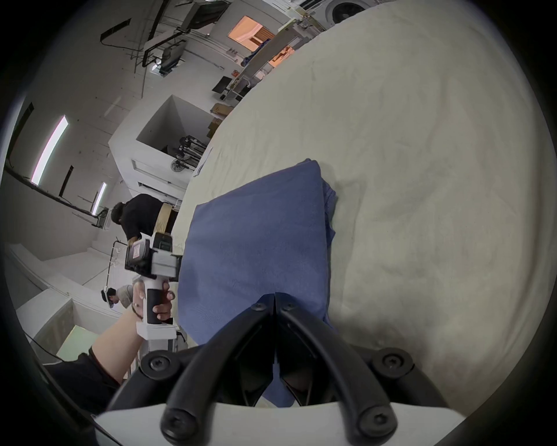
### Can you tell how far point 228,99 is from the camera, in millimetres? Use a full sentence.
The z-distance from the camera to point 228,99 is 4532mm.

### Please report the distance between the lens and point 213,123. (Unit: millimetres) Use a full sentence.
The camera is separated from point 213,123 by 4358mm.

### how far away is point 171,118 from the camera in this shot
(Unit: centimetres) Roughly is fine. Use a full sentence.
Point 171,118 is at a depth of 431cm.

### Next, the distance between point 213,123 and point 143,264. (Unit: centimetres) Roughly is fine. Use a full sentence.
A string stretched from point 213,123 to point 143,264 would measure 557cm.

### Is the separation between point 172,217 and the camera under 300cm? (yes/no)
Yes

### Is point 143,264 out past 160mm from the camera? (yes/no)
Yes

